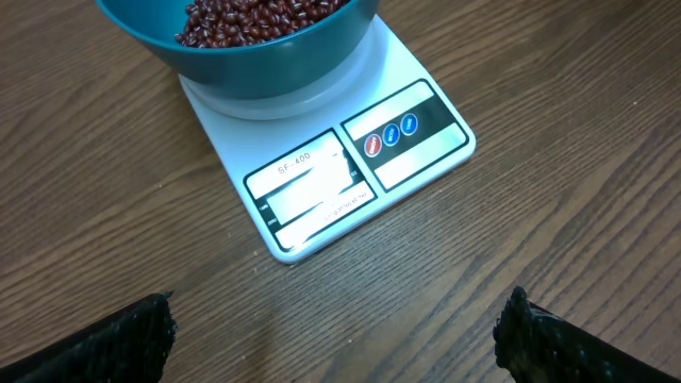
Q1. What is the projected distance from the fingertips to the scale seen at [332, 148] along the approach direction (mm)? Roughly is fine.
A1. roughly 145 millimeters

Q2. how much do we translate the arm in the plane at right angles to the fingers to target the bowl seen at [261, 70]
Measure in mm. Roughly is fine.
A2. 39 millimeters left, 51 millimeters up

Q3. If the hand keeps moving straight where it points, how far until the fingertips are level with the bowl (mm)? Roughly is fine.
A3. roughly 110 millimeters

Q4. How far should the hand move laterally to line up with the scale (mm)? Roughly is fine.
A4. 5 millimeters left

